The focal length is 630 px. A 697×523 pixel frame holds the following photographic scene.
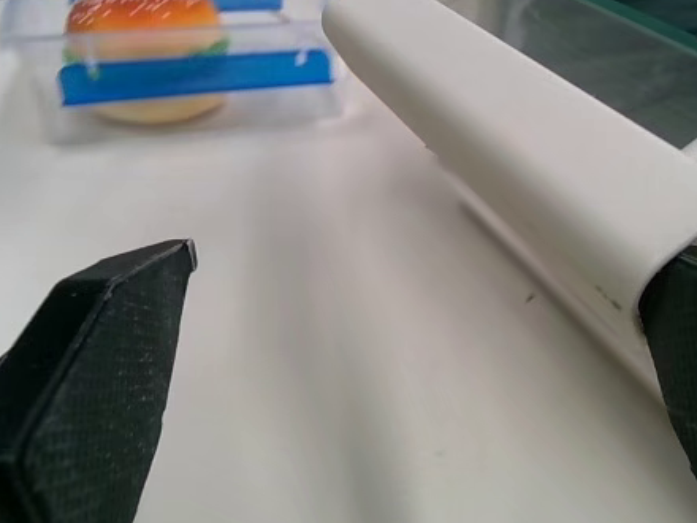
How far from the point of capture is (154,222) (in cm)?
31.0

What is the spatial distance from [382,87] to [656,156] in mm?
72

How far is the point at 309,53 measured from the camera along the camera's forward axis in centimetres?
35.7

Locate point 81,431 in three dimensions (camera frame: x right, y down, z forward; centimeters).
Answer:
(-2.7, 1.7, 6.6)

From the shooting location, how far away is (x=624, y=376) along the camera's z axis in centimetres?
23.9

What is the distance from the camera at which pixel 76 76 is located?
32.7cm

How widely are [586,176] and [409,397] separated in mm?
149

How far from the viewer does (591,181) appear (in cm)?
9.7

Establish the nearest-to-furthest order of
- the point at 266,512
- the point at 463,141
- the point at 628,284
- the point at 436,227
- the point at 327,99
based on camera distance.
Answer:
the point at 628,284 < the point at 463,141 < the point at 266,512 < the point at 436,227 < the point at 327,99

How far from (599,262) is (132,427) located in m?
0.067

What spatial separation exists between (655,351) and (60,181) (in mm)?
321

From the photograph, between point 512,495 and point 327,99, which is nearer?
point 512,495

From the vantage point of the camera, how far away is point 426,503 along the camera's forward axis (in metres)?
0.200

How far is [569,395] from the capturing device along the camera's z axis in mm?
232

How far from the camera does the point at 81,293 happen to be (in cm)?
7.4

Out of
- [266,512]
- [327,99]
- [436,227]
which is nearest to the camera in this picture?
[266,512]

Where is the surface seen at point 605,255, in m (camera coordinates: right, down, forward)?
(0.037, -0.001, 0.088)

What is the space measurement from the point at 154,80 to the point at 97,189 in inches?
2.59

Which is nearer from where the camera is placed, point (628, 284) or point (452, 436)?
point (628, 284)

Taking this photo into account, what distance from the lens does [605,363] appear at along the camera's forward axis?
0.244 m

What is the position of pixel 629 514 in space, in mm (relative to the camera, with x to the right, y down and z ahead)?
(89, 80, 197)

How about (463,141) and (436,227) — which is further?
(436,227)
